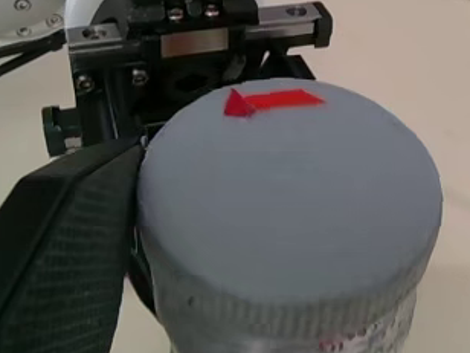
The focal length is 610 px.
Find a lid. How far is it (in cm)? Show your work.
Location: (289, 217)
Endpoints: (141, 208), (440, 208)
Span in the image = 440 − 141 = 299 px
Physical span ≈ 4.6 cm
Distance = focal length × physical span / span in the image = 610 × 4.6 / 299 = 9.4 cm
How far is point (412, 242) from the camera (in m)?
0.089
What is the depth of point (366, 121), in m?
0.108
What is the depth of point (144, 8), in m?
0.165
